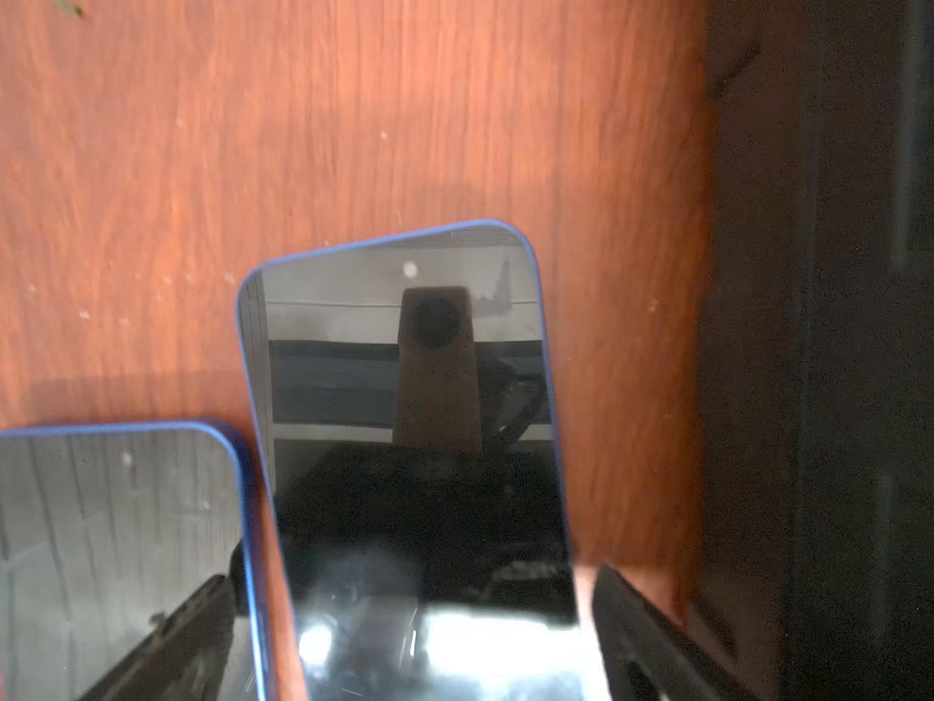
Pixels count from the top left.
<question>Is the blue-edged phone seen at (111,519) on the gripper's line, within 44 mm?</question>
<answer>Nope.</answer>
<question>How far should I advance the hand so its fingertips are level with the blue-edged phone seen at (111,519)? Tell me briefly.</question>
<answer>17 mm forward.</answer>
